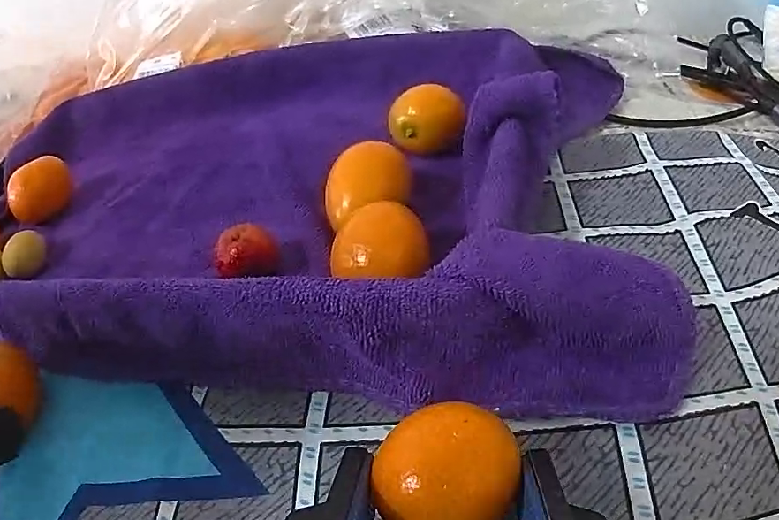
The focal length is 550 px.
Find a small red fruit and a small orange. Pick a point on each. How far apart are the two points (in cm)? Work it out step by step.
Small red fruit: at (246, 248), depth ≈ 17.8 cm
Small orange: at (447, 472), depth ≈ 10.4 cm
Difference across the image ≈ 8.8 cm
Depth difference = 17.8 − 10.4 = 7.4 cm
Distance = √(difference across the image² + depth difference²) = √(8.8² + 7.4²) = 11.5 cm
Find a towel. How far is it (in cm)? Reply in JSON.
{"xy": [521, 325], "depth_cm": 13.1}
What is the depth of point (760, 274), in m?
0.163
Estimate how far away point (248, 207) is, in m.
0.224
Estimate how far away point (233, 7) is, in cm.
34.6
